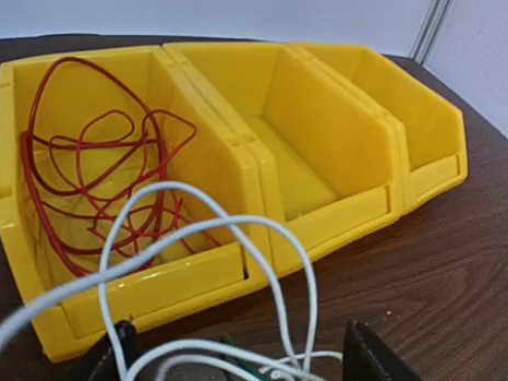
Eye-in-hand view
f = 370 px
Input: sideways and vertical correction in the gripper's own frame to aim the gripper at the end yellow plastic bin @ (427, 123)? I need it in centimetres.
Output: 18.5 centimetres right, 2.4 centimetres down.
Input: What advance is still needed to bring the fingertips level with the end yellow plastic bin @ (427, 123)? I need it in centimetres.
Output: 25.1 centimetres.
